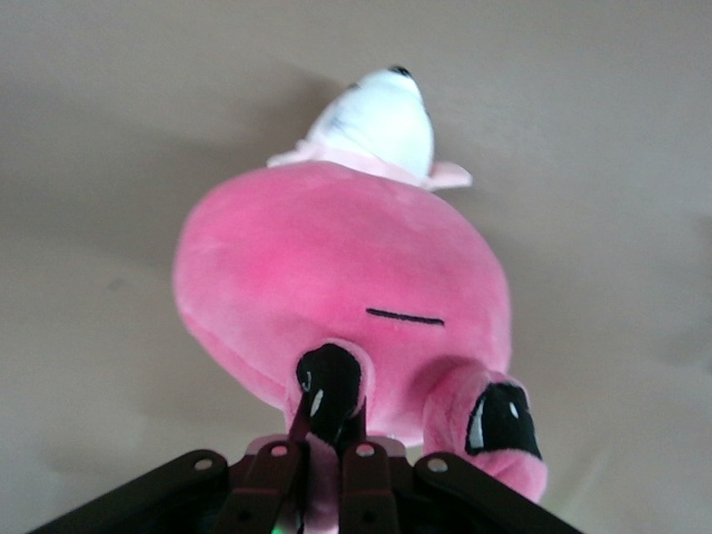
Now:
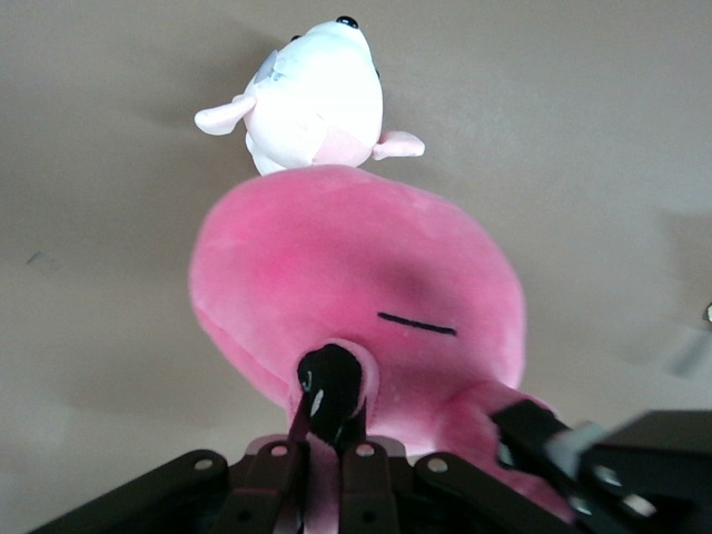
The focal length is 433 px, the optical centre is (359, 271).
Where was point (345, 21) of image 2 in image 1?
[397, 70]
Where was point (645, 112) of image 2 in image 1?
[678, 123]
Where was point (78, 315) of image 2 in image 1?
[151, 332]
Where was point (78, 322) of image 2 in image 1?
[151, 338]
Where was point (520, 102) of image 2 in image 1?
[554, 121]
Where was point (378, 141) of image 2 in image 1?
[428, 174]
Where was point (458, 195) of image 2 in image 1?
[496, 210]
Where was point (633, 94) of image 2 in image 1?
[665, 106]
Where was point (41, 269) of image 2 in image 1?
[120, 293]
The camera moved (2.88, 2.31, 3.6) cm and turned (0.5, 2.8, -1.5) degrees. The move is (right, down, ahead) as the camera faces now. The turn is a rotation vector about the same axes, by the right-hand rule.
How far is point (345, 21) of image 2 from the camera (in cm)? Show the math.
In image 1: (397, 70)
Lens distortion: small
Corrected for the turn = (397, 70) rotated by (-0.5, -2.8, 1.5) degrees = (381, 76)
Shift in y = 76 - 21 = 55 px
Pixels from centre = 76 - 271 = -195 px
Depth = (focal length * move down - pixels from centre * move ahead) / shift = (433 * 2.31 - (-195) * 3.6) / 55 = (1000.23 - (-702)) / 55 = 1702.23 / 55 = 30.9 cm
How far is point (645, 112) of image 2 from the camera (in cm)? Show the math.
In image 1: (678, 123)
Lens distortion: small
Corrected for the turn = (678, 123) rotated by (-0.5, -2.8, 1.5) degrees = (649, 140)
Shift in y = 140 - 112 = 28 px
Pixels from centre = 140 - 271 = -131 px
Depth = (focal length * move down - pixels from centre * move ahead) / shift = (433 * 2.31 - (-131) * 3.6) / 28 = (1000.23 - (-471.6)) / 28 = 1471.83 / 28 = 52.6 cm
